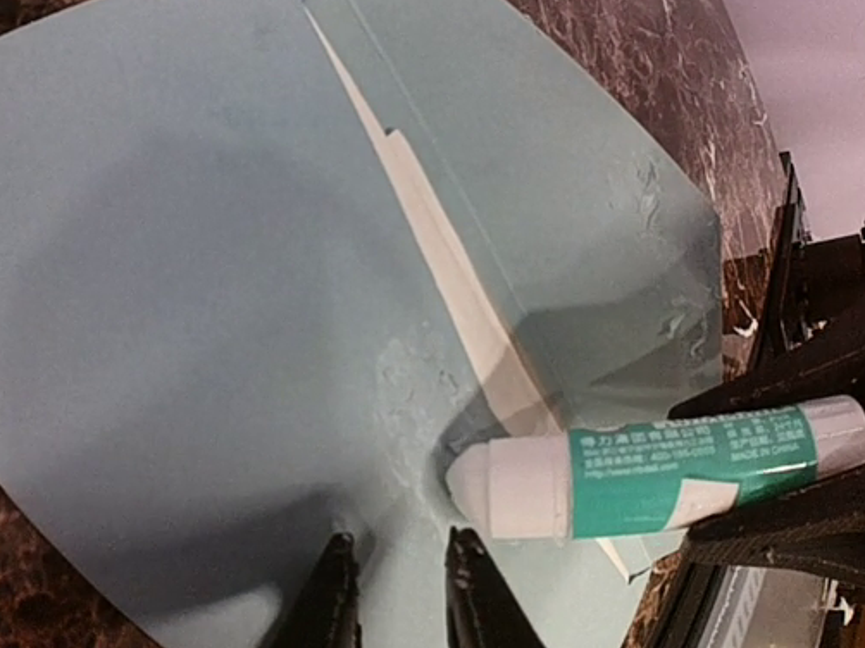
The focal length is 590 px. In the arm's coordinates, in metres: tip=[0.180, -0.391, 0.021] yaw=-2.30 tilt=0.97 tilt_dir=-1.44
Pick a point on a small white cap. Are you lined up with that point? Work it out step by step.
Small white cap: at (510, 481)
Going straight down, the gripper lands at: (404, 555)
Offset right in the image: about 0.021 m
Offset up in the image: about 0.011 m
Image right, in the arm's axes = (cos(yaw), sin(yaw)) = (cos(-2.30), sin(-2.30)) = (-0.666, -0.746)
Image up, in the arm's axes = (-sin(yaw), cos(yaw)) = (0.746, -0.666)
Move = offset right * image right + offset up * image up = 0.021 * (-0.666, -0.746) + 0.011 * (0.746, -0.666) = (-0.006, -0.023) m
New position = tip + move = (0.180, -0.391) + (-0.006, -0.023) = (0.174, -0.414) m
Length of the move = sqrt((-0.006)^2 + (-0.023)^2) = 0.024 m
Lined up (within 0.02 m)? 0.024 >= 0.02, so no
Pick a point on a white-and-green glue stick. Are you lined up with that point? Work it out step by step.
White-and-green glue stick: at (640, 479)
Going straight down, the gripper lands at: (404, 555)
Offset right in the image: about 0.035 m
Offset up in the image: about 0.009 m
Image right, in the arm's axes = (cos(yaw), sin(yaw)) = (cos(-2.30), sin(-2.30)) = (-0.666, -0.746)
Image up, in the arm's axes = (-sin(yaw), cos(yaw)) = (0.746, -0.666)
Move = offset right * image right + offset up * image up = 0.035 * (-0.666, -0.746) + 0.009 * (0.746, -0.666) = (-0.017, -0.032) m
New position = tip + move = (0.180, -0.391) + (-0.017, -0.032) = (0.163, -0.423) m
Length of the move = sqrt((-0.017)^2 + (-0.032)^2) = 0.036 m
Lined up (within 0.02 m)? 0.036 >= 0.02, so no
